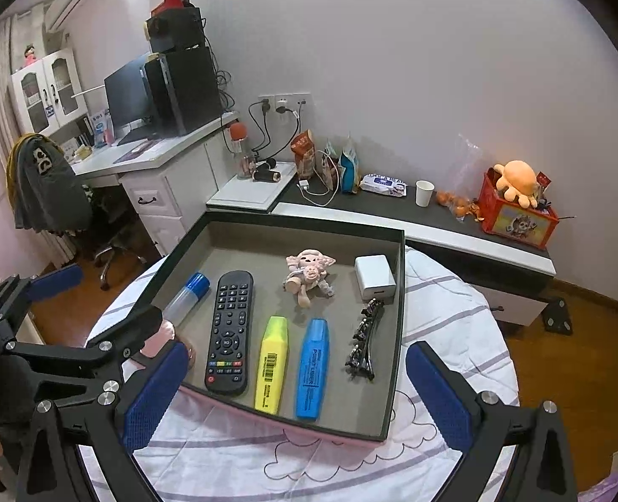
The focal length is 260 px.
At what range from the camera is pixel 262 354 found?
237mm

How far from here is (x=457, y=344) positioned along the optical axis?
24.0 cm

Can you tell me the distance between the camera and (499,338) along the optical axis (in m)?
0.234

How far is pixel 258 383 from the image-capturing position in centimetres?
21.8

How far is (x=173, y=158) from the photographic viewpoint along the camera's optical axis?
0.816 m

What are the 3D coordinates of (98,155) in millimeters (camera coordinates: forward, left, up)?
(1110, 1246, 611)

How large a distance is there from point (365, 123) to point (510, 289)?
0.878 metres

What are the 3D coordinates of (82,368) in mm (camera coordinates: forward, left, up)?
(72, 99, -50)

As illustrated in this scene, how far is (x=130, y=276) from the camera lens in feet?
4.417

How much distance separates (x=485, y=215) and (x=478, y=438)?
1052 mm

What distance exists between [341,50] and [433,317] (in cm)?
99.5

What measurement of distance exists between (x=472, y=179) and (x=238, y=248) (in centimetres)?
95.3

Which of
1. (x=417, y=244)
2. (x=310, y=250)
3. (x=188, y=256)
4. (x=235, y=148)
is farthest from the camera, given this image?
(x=235, y=148)

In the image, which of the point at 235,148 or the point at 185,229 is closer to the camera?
the point at 185,229

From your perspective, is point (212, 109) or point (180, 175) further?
point (212, 109)

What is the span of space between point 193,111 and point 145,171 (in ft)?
1.048

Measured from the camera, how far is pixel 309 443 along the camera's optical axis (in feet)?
0.607

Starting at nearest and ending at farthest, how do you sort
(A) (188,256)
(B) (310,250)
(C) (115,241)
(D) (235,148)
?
1. (B) (310,250)
2. (A) (188,256)
3. (D) (235,148)
4. (C) (115,241)

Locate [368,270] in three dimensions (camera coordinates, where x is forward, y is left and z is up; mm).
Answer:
(298, -69, -22)

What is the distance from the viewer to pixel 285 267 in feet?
1.116

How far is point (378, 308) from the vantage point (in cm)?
27.2

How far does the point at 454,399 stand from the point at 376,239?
25.9cm

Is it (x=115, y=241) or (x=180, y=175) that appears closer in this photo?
(x=180, y=175)
